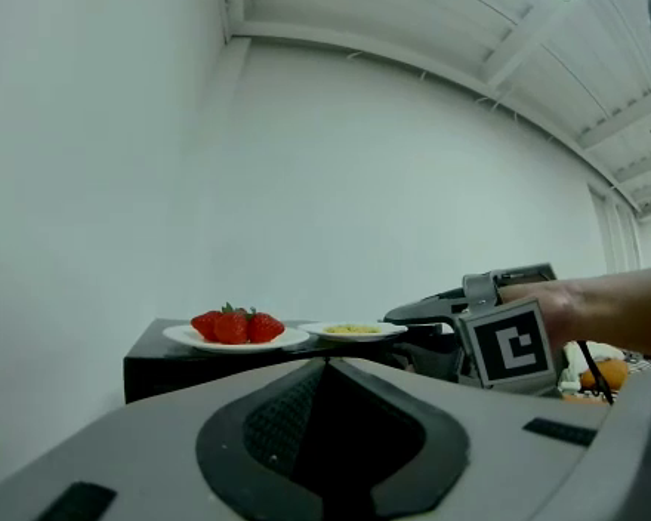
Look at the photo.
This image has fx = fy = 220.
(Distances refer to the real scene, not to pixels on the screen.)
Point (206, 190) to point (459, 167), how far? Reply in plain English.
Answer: Just about 144.7 centimeters.
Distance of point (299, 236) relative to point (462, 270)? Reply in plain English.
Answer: Just about 90.3 centimeters.
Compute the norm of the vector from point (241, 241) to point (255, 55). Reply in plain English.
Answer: About 124.8 centimeters apart.
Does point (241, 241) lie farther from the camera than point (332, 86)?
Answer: no
